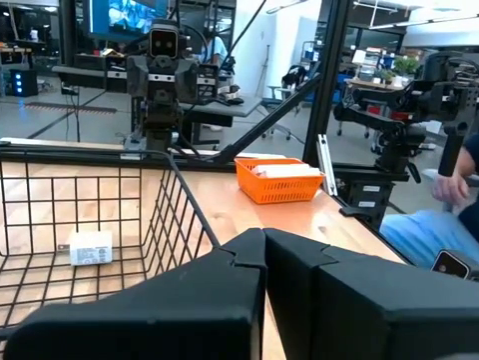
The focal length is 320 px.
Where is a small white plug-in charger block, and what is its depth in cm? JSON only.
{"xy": [90, 243], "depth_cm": 36.8}
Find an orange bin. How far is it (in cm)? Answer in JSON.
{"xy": [273, 190], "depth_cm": 60.2}
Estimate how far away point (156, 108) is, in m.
0.673
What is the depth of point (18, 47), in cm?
471.2
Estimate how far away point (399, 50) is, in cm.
481.0
